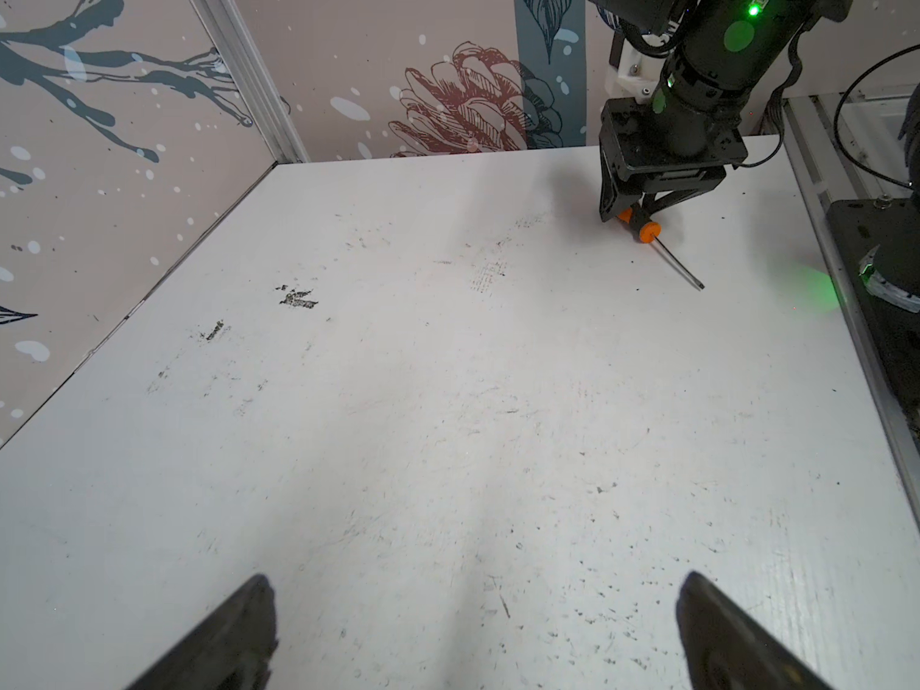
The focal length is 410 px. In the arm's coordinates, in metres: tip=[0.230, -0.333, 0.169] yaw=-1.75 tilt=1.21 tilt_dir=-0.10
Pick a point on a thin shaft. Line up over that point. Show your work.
Thin shaft: pixel (687, 272)
Spot straight below the gripper: (532, 682)
Gap right in the picture ≈ 0.163 m
Gap up in the picture ≈ 0.264 m
Picture right, in the arm's axes = (cos(yaw), sin(yaw)) = (cos(-1.75), sin(-1.75)) = (-0.178, -0.984)
Picture up, in the arm's axes = (-sin(yaw), cos(yaw)) = (0.984, -0.178)
Move = gap right × picture right + gap up × picture up = 0.163 × (-0.178, -0.984) + 0.264 × (0.984, -0.178) = (0.231, -0.207) m
Goal = tip + move = (0.230, -0.333) + (0.231, -0.207) = (0.461, -0.540) m
Distance to move = √(0.231² + (-0.207)²) = 0.310 m
Already lined up (within 0.02 m)? 0.310 ≥ 0.02, so no
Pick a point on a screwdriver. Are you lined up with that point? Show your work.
Screwdriver: pixel (646, 229)
Spot straight below the gripper: (532, 682)
Gap right in the picture ≈ 0.142 m
Gap up in the picture ≈ 0.313 m
Picture right, in the arm's axes = (cos(yaw), sin(yaw)) = (cos(-1.75), sin(-1.75)) = (-0.178, -0.984)
Picture up, in the arm's axes = (-sin(yaw), cos(yaw)) = (0.984, -0.178)
Move = gap right × picture right + gap up × picture up = 0.142 × (-0.178, -0.984) + 0.313 × (0.984, -0.178) = (0.283, -0.195) m
Goal = tip + move = (0.230, -0.333) + (0.283, -0.195) = (0.513, -0.528) m
Distance to move = √(0.283² + (-0.195)²) = 0.344 m
Lined up (within 0.02 m)? 0.344 ≥ 0.02, so no
